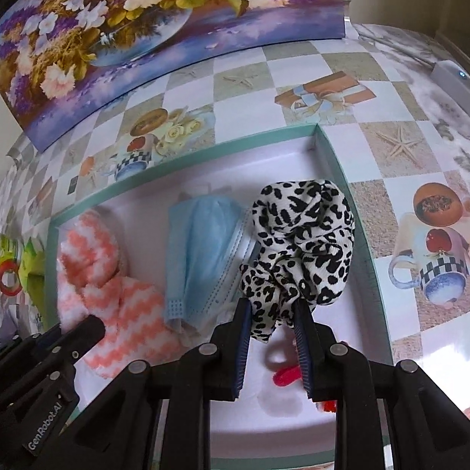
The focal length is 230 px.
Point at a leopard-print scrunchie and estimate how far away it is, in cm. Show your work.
Pixel: (304, 221)
Opposite edges: (285, 323), (309, 181)
Apparent span = sqrt((309 - 285)^2 + (323 - 181)^2) = 144 px
True span ≈ 7.1 cm
Distance = focal length * true span / apparent span = 230 * 7.1 / 144 = 11.3 cm
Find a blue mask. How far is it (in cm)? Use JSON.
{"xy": [211, 238], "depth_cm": 14.5}
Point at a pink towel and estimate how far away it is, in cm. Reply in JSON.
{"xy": [93, 285], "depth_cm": 12.9}
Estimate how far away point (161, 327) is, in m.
0.14
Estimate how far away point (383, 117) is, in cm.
18.3
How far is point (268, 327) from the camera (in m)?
0.11
